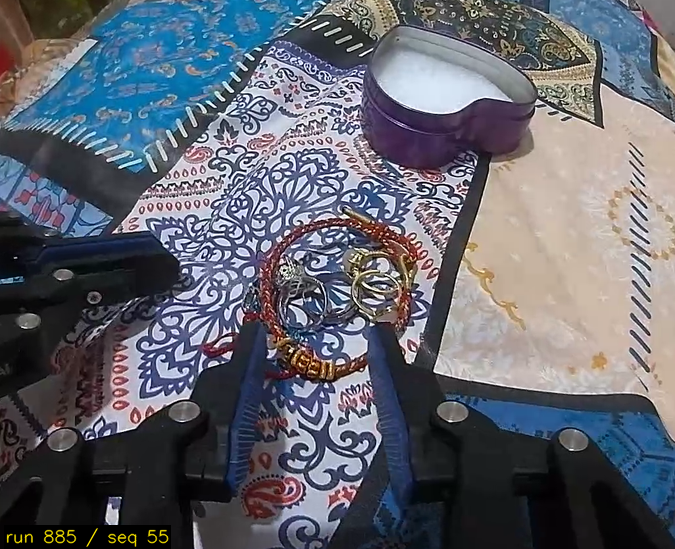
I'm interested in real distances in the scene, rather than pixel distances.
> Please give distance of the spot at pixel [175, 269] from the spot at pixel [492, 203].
5.6 inches.
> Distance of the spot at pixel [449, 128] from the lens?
7.1 inches.
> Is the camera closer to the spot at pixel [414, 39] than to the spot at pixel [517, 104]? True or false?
False.
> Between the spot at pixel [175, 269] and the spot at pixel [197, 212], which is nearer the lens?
The spot at pixel [175, 269].
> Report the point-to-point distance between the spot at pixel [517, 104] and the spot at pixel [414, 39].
3.3 inches.
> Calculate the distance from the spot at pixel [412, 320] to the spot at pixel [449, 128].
3.7 inches.
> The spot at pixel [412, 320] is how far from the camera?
5.8 inches.
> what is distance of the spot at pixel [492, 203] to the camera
7.1 inches.
